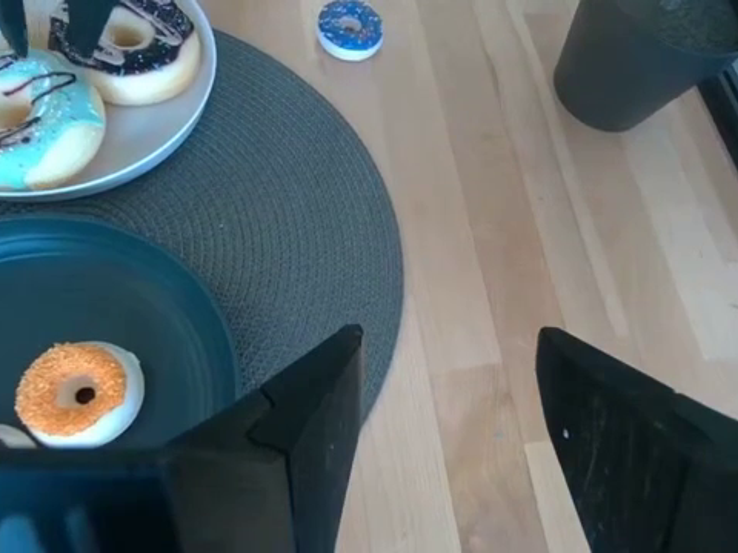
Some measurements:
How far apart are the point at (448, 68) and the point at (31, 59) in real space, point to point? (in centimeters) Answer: Roughly 26.3 cm.
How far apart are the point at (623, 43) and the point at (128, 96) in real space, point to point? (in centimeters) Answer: Roughly 30.3 cm.
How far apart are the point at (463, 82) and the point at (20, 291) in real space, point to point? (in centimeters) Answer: Roughly 31.1 cm.
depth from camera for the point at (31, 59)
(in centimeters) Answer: Roughly 27.6 cm.
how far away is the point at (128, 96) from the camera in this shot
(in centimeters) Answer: Roughly 30.2 cm.
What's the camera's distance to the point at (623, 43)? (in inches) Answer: Roughly 11.8 in.
